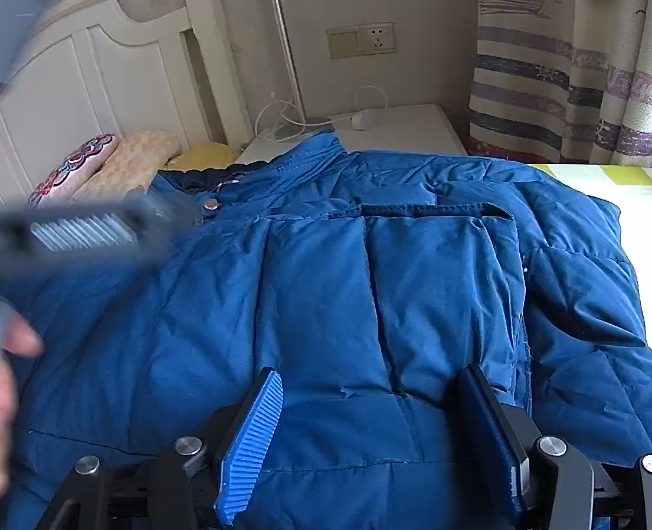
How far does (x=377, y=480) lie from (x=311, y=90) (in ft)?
3.10

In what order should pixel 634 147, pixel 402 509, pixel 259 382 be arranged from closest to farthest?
pixel 402 509, pixel 259 382, pixel 634 147

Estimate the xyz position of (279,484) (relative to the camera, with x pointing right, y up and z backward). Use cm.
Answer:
(-1.4, -5.9, -8.5)

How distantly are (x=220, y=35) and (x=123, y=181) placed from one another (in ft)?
1.40

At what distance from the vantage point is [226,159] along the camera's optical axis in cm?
85.5

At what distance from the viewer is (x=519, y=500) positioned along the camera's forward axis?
0.05 metres

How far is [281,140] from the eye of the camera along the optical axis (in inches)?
32.86

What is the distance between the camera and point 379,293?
119 millimetres

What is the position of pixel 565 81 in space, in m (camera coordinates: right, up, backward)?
(0.387, 0.320, -0.457)

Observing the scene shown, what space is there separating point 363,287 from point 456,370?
4.2 cm

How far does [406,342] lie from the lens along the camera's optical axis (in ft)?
0.35

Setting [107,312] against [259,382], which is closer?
[259,382]

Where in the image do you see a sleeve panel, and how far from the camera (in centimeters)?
(427, 298), 11.3 centimeters

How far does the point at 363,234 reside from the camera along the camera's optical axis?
142mm

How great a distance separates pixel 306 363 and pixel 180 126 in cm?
101.9

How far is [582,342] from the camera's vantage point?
3.89 inches

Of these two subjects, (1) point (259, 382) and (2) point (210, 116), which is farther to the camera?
(2) point (210, 116)

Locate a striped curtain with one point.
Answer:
(545, 74)

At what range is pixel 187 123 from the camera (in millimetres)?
932

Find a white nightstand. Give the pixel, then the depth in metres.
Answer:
(403, 127), 0.751 metres

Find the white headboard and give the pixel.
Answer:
(73, 74)

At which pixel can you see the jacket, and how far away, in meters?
[161,339], 0.126 meters
